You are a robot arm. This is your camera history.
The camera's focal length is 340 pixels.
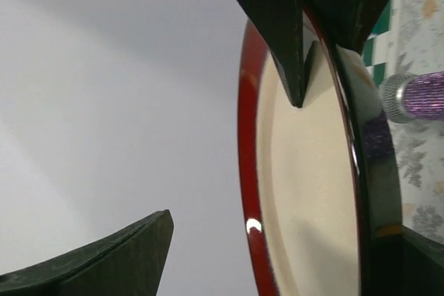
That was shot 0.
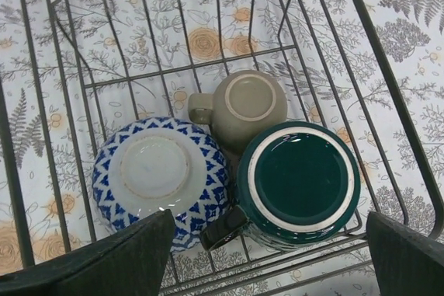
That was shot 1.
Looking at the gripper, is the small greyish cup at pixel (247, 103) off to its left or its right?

Left, no doubt.

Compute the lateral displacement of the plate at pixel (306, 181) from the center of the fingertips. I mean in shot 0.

Something like 1.9 centimeters to the right.

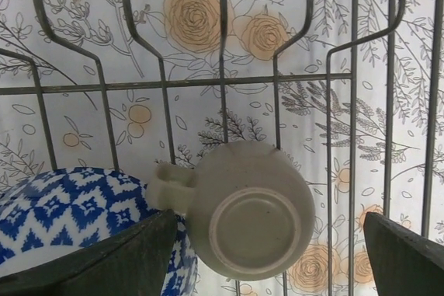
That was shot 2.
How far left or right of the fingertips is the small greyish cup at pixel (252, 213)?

Probably 0.6 centimeters to the left.

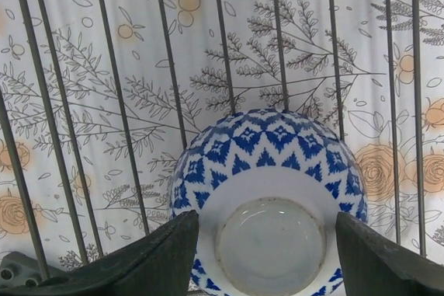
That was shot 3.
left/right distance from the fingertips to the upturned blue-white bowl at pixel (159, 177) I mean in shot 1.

Maybe 7.6 centimeters to the left.

